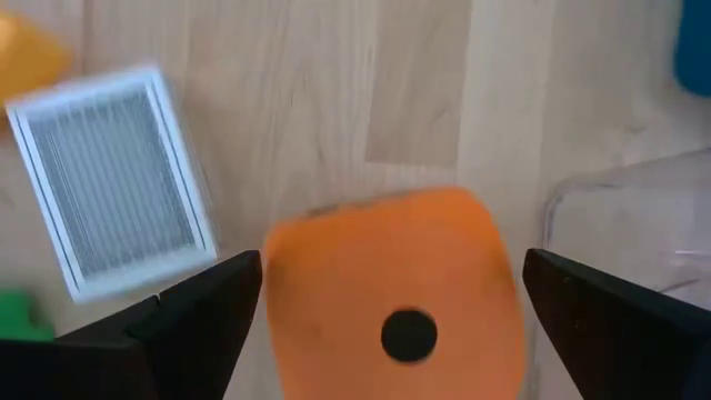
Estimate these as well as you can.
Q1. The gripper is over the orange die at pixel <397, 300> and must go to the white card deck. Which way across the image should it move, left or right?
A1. Left.

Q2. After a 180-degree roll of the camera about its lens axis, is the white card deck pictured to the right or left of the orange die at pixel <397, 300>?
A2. Right.

